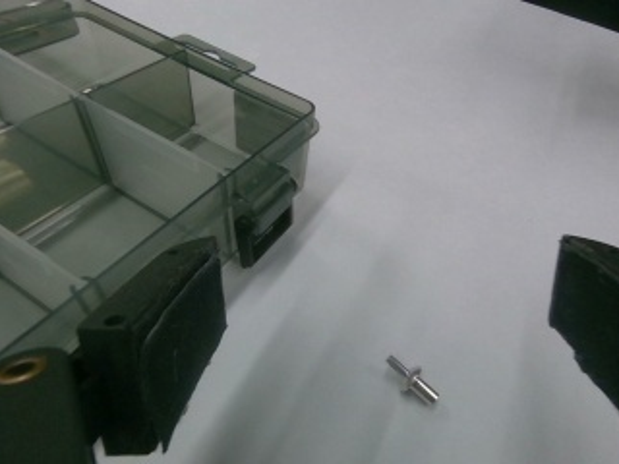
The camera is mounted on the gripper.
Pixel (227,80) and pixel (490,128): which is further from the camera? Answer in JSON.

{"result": "pixel (490,128)"}

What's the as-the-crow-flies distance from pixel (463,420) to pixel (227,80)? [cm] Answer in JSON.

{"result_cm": 15.2}

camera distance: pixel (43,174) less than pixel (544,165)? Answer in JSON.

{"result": true}

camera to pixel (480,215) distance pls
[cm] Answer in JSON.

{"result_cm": 18.6}

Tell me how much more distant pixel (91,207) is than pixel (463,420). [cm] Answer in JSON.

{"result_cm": 4.0}

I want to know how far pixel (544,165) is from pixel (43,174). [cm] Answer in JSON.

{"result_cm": 22.7}

